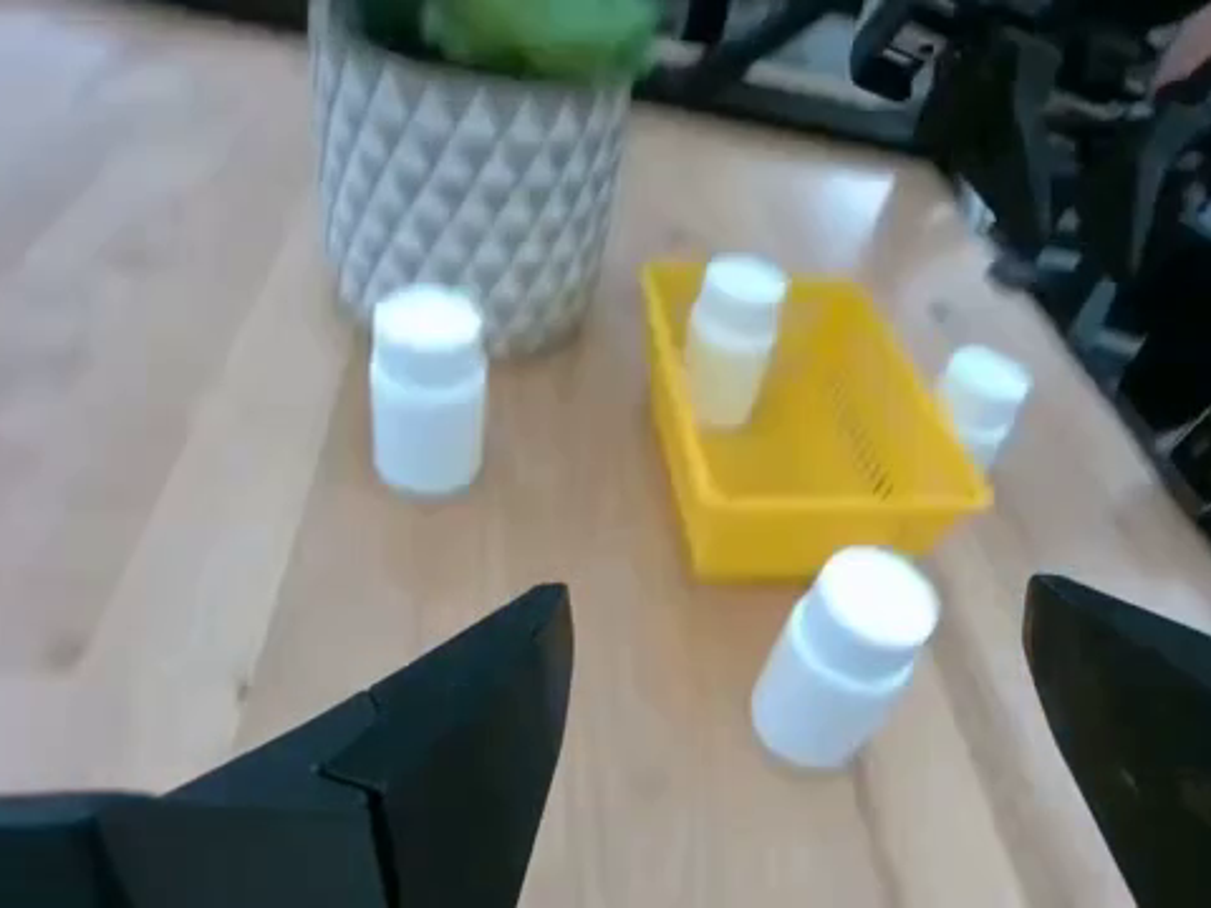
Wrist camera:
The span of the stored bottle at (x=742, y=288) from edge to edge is 1.4 inches.
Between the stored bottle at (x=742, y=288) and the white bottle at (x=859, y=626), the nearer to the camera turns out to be the white bottle.
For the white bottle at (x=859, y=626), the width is 1.5 inches.
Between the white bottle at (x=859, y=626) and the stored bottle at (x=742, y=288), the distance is 6.7 inches.
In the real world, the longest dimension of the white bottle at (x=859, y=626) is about 3.0 inches.
